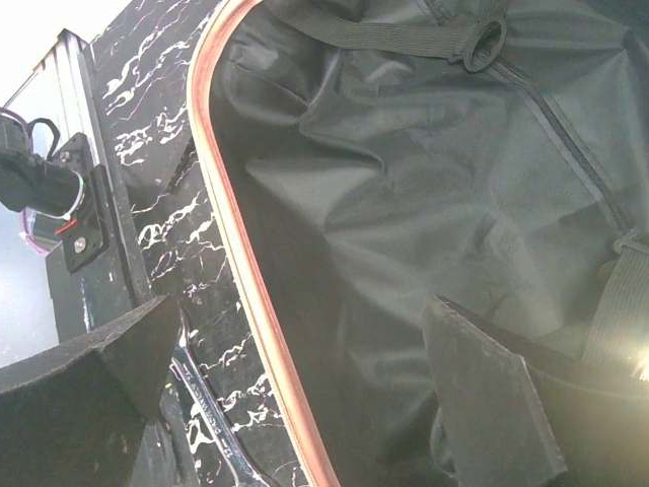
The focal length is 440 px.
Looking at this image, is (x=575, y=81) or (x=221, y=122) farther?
(x=221, y=122)

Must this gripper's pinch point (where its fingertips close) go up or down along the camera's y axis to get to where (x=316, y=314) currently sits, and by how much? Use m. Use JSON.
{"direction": "down", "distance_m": 0.028}

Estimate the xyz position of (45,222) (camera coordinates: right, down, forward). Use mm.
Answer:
(-377, -28, 572)

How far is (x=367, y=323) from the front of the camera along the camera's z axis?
1.011ft

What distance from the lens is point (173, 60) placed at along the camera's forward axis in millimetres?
540

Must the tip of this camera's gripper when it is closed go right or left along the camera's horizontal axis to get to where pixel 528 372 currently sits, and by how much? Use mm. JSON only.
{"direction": "right", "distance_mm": 46}

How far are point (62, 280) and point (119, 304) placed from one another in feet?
0.382

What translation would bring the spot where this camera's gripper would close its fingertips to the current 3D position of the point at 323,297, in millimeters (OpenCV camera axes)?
(8, 18, 167)

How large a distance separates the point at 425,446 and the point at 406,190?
17.3 cm

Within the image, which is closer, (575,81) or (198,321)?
(575,81)

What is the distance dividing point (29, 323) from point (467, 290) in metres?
0.544

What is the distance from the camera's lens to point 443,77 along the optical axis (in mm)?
336

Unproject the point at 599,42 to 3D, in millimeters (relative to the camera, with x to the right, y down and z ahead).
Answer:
(176, -129, 287)

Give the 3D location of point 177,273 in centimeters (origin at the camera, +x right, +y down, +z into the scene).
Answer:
(-15.1, 3.1, 44.6)

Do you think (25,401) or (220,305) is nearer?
(25,401)

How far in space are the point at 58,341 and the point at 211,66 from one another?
38.3cm

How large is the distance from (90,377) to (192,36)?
0.545 meters

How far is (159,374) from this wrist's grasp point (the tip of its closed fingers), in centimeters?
4.9

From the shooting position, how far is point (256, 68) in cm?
36.3

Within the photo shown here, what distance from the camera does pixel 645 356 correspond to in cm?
23.1

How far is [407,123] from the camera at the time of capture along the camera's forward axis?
0.337 meters

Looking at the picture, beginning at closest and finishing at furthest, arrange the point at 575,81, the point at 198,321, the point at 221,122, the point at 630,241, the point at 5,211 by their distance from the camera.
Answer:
the point at 630,241
the point at 575,81
the point at 221,122
the point at 198,321
the point at 5,211

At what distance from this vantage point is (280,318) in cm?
26.5

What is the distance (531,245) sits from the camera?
0.904 ft

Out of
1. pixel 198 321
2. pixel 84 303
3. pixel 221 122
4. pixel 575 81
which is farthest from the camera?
pixel 84 303

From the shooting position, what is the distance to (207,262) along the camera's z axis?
0.431 m

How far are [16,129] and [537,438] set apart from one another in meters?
0.574
